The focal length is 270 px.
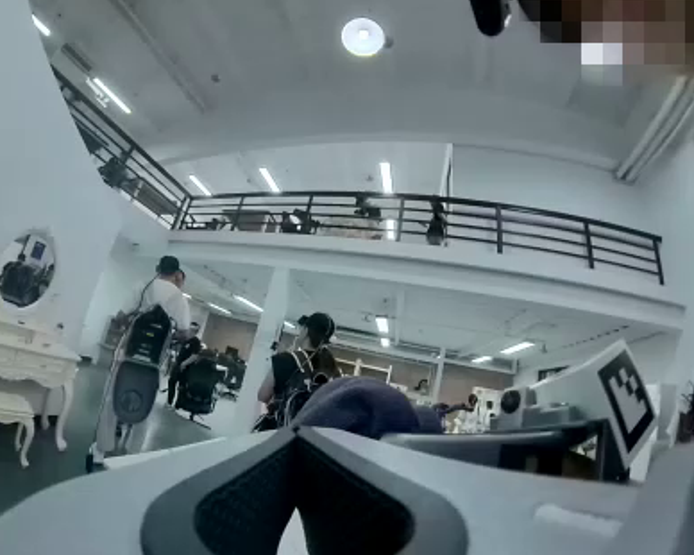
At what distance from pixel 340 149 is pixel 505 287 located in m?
4.266

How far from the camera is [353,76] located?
160.47 inches

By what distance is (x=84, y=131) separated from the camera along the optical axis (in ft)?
8.180

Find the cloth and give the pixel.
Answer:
(358, 405)

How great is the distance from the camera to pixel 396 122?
14.303 feet

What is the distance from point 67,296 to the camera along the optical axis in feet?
4.889

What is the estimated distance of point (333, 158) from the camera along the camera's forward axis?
580.0cm

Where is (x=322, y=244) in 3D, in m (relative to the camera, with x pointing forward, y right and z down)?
(3.429, -0.302, -0.426)

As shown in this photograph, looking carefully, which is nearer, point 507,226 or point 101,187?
point 101,187

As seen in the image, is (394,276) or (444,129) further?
(444,129)

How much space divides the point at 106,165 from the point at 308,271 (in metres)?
3.541

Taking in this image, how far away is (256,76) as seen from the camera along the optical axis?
165.58 inches

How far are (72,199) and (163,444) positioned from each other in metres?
2.588

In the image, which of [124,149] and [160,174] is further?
[160,174]

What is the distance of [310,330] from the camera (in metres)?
1.514

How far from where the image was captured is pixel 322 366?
140.4cm

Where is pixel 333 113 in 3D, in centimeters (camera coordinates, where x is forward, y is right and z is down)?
(450.1, -16.3, -294.5)

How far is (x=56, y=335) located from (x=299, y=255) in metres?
2.823
